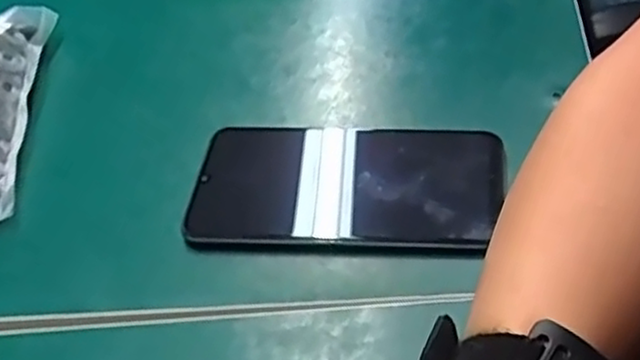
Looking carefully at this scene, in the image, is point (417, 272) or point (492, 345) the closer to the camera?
point (492, 345)

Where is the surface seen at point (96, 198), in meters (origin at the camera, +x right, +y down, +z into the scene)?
(-0.110, 0.009, 0.390)

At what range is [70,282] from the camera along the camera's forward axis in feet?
1.194

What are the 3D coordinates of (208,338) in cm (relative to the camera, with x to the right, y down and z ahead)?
(-4.7, 7.0, 33.4)

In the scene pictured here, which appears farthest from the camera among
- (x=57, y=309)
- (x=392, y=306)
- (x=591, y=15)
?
(x=591, y=15)

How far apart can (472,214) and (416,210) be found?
0.027 m

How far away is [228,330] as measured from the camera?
0.334 m

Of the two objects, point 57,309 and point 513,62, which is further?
point 513,62

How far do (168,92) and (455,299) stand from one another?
0.215m

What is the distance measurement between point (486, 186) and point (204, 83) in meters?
0.182

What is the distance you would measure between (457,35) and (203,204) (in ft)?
0.607

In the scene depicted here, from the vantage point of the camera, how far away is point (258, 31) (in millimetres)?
458

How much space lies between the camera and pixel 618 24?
58.5cm

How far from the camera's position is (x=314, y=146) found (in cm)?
38.4

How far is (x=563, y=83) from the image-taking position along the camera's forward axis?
1.257 feet

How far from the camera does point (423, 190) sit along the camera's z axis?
350 millimetres

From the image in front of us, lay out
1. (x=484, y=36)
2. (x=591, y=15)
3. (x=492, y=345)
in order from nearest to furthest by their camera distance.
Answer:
(x=492, y=345) → (x=484, y=36) → (x=591, y=15)

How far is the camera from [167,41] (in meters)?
0.467

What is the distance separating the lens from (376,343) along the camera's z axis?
12.38 inches

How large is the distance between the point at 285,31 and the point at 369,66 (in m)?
0.060

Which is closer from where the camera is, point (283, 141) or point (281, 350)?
point (281, 350)

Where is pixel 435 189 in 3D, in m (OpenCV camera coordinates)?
(0.058, 0.004, 0.349)
